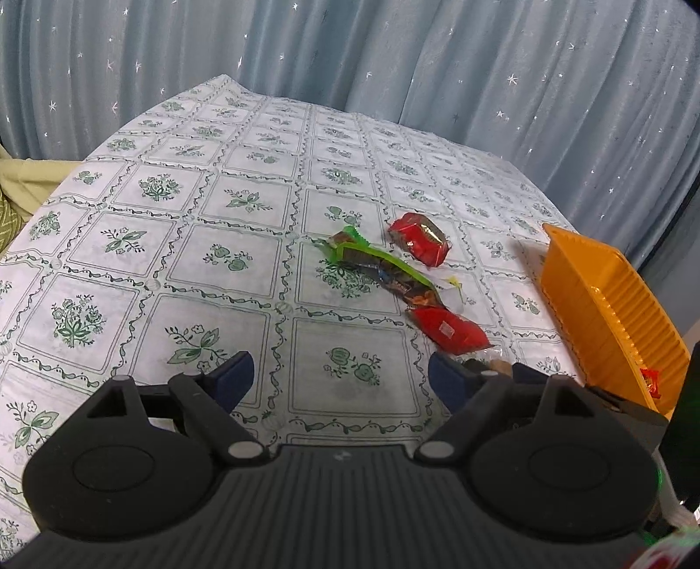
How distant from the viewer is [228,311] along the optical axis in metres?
0.219

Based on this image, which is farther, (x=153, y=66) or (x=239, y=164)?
(x=153, y=66)

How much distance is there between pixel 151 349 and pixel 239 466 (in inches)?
6.37

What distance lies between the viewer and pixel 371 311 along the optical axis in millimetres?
257

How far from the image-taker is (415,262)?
320mm

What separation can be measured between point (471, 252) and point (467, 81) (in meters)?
0.592

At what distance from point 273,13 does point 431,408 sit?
77.7 centimetres

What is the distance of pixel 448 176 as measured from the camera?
1.684 feet

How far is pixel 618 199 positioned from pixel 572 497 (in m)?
1.408

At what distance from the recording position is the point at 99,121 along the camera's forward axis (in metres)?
0.597

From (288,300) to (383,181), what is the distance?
9.81 inches

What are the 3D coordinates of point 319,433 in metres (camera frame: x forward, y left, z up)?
(0.177, 0.017, -0.087)

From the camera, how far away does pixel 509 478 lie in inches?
1.91

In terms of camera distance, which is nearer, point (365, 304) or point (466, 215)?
point (365, 304)

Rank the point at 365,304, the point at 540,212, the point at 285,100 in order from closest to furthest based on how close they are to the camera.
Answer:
1. the point at 365,304
2. the point at 540,212
3. the point at 285,100

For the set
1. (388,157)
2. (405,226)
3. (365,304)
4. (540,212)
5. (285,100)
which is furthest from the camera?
(285,100)

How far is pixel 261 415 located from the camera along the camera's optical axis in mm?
174

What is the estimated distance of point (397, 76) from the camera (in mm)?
621

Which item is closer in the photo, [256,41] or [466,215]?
[466,215]

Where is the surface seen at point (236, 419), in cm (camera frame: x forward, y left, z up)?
(16.8, 6.4, -7.7)

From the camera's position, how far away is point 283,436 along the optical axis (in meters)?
0.170

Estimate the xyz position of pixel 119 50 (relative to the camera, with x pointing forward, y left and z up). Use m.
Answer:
(0.469, 0.538, 0.546)

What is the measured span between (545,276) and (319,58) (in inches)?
26.47
